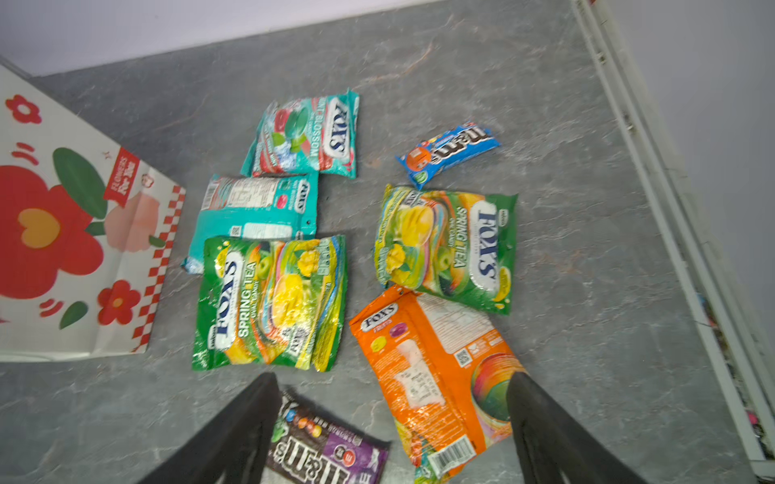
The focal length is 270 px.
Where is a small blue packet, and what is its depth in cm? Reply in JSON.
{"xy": [469, 140], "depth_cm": 32.2}
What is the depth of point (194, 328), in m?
0.325
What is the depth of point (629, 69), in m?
0.404
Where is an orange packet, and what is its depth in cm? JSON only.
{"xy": [442, 360], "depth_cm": 23.9}
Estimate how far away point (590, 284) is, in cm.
27.6
